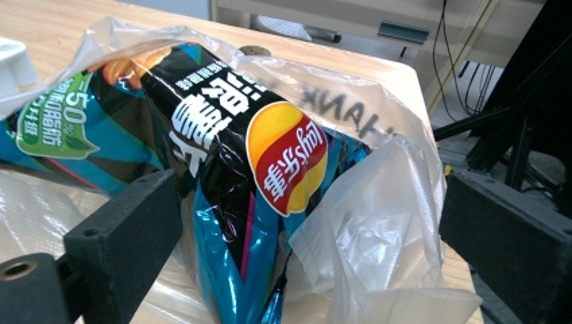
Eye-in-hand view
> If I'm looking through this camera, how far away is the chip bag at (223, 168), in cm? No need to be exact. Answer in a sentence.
Relative to the camera, the chip bag at (223, 168) sits at a depth of 13 cm.
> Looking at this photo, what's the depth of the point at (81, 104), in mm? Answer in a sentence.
The distance from the camera to the point at (81, 104) is 141 mm.
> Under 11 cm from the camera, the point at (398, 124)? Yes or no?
No
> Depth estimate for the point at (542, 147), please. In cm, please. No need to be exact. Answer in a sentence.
The depth of the point at (542, 147) is 118 cm.
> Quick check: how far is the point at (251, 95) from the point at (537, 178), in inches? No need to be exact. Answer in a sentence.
Measured in 3D, the distance from the point at (251, 95) to the point at (537, 178) is 57 in.
